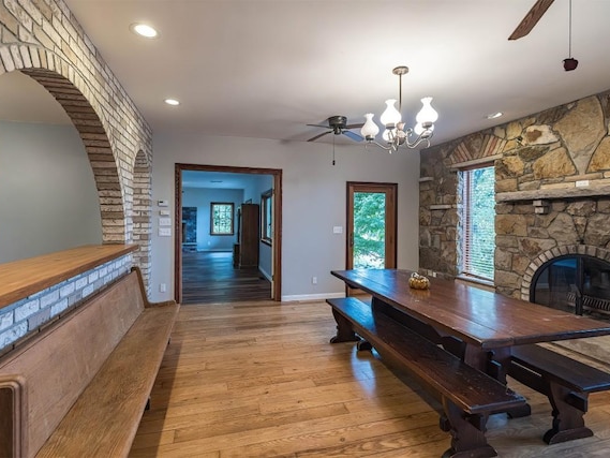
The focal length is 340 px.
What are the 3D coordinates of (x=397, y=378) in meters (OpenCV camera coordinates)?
(0.76, 1.22, 2.80)

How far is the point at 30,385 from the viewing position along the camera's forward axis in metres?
1.34

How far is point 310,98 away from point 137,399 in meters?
2.86

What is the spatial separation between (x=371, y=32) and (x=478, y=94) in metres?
1.62

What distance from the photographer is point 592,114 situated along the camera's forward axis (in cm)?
317

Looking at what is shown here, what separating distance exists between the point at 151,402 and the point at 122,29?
2499 millimetres

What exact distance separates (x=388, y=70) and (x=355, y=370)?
2510 millimetres

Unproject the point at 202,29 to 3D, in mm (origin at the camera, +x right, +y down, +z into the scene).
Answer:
(-655, -1276, 2229)

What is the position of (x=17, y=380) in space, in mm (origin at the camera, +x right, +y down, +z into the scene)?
(-826, 435, 1024)

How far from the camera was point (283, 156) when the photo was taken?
17.4 feet

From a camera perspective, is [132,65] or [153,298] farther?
[153,298]

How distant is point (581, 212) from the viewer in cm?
325

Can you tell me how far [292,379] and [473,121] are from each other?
360 cm

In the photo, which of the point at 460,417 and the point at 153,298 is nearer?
the point at 460,417

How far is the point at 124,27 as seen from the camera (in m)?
2.22

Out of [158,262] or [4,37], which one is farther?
[158,262]

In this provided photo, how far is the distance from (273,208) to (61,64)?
366cm

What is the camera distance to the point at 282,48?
244 centimetres

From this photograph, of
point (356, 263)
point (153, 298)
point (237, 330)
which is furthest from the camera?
point (356, 263)

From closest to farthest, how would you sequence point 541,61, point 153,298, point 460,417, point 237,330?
point 460,417
point 541,61
point 237,330
point 153,298

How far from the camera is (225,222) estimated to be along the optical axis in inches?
544

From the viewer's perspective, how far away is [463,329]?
179cm

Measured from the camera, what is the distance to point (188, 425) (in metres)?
2.20
